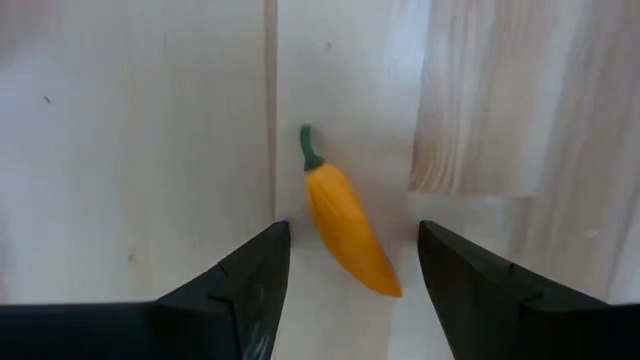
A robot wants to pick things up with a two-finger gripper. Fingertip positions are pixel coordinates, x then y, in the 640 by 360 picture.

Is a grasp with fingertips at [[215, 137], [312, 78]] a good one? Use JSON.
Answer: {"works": false, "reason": "misses"}

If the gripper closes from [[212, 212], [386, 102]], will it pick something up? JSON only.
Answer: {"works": false, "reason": "slips"}

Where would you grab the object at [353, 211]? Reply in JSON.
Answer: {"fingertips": [[298, 259], [402, 211]]}

